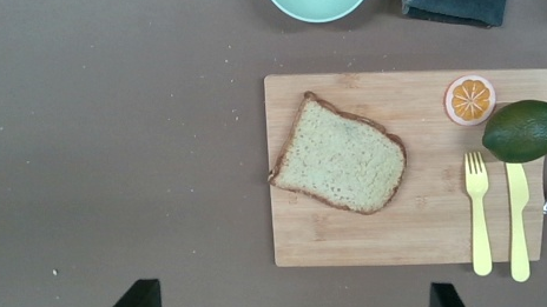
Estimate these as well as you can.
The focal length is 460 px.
Input: Which way does the cutting board at (422, 228) have to go in the picture to reach the orange slice? Up or down?
[A] up [B] down
Output: A
Input: Is the orange slice more than 3 cm wide?
[A] No [B] Yes
Output: B
Input: Tell me which way the orange slice should move sideways to be centred in the frame.
[A] left [B] right
Output: A
